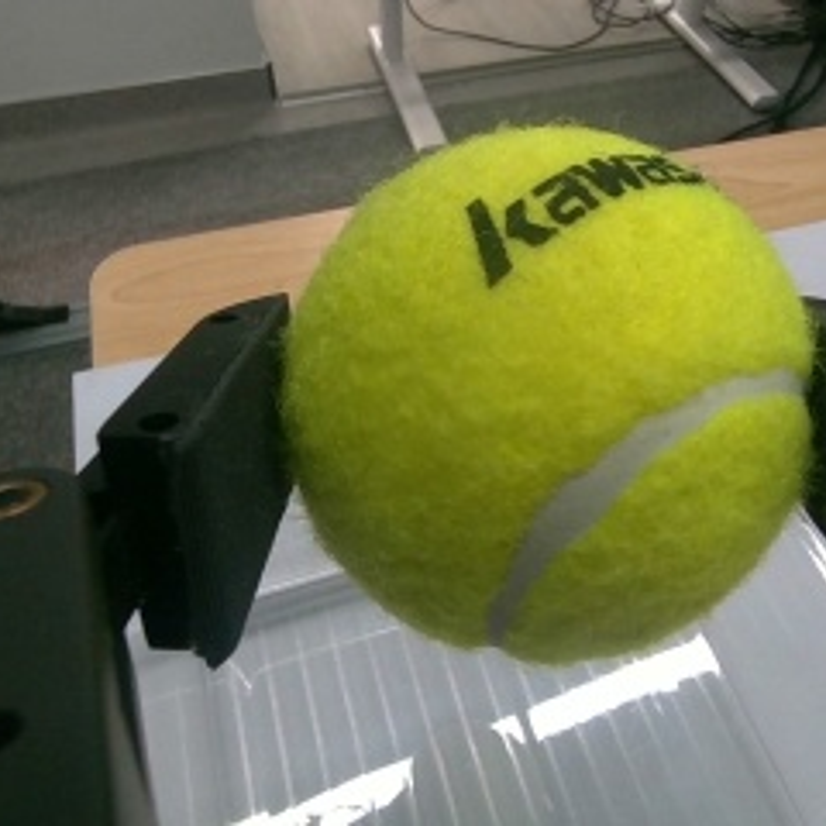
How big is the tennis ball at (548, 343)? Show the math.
Physical size ≈ 5.3 cm
Endpoints: (537, 658), (556, 129)
Size in the image = √((556 − 537)² + (658 − 129)²) = 529 px
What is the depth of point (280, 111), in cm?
161.0
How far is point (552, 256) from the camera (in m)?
0.064
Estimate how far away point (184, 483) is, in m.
0.071
